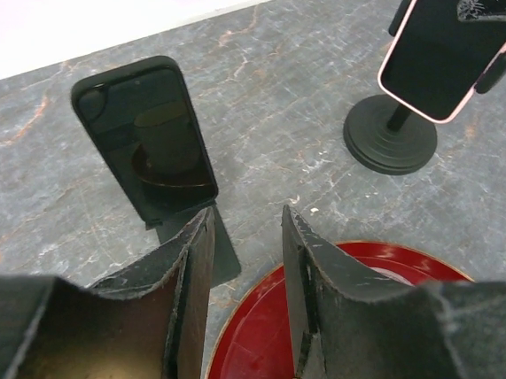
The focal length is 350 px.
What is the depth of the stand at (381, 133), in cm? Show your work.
Real span ≈ 10.8 cm
Opposite edges: (348, 113), (427, 162)
Span in pixels = √((427 − 348)² + (162 − 113)²) = 93 px
Depth = focal length × real span ÷ span in pixels = 350 × 10.8 ÷ 93 = 40.6 cm
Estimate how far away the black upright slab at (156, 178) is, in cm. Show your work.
Real span ≈ 7.4 cm
Opposite edges: (123, 190), (210, 161)
Span in pixels = √((210 − 123)² + (190 − 161)²) = 92 px
Depth = focal length × real span ÷ span in pixels = 350 × 7.4 ÷ 92 = 28.2 cm
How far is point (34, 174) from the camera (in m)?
0.417
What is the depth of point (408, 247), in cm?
34.3
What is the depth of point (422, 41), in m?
0.283
